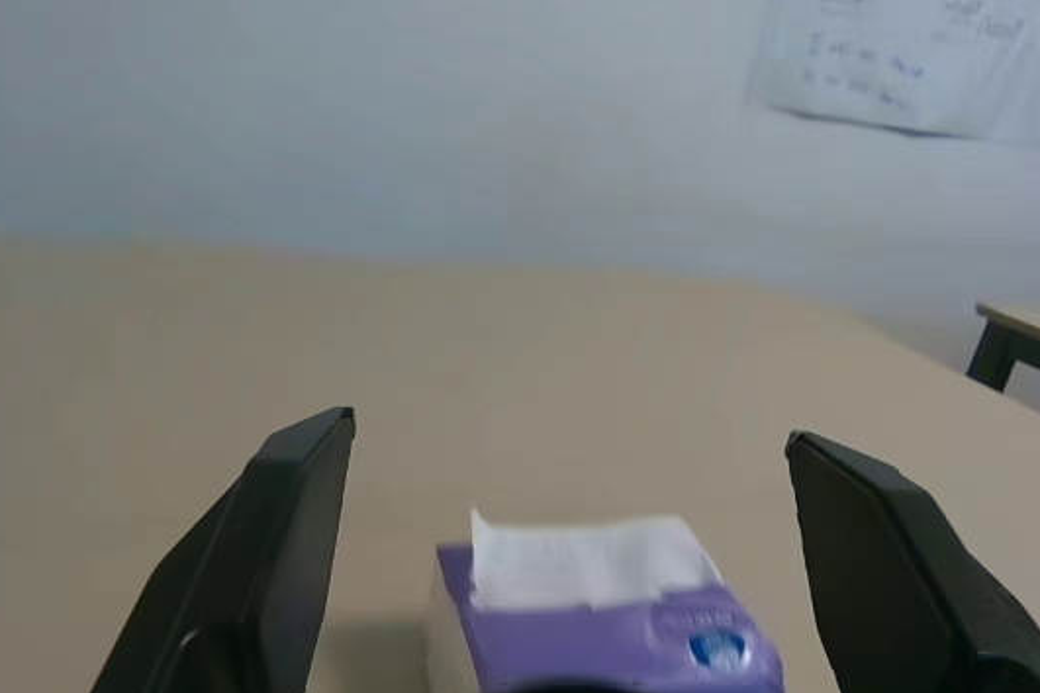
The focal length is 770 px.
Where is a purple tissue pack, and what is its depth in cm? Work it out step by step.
Location: (688, 648)
Endpoints: (430, 624), (783, 676)
Apparent size = sqrt((783 - 430)^2 + (676 - 624)^2) = 357 px
Actual size ≈ 13.4 cm
Distance = focal length * actual size / apparent size = 770 * 13.4 / 357 = 28.9 cm
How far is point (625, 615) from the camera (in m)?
0.281
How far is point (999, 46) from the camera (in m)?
1.076
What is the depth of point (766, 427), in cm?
61.8
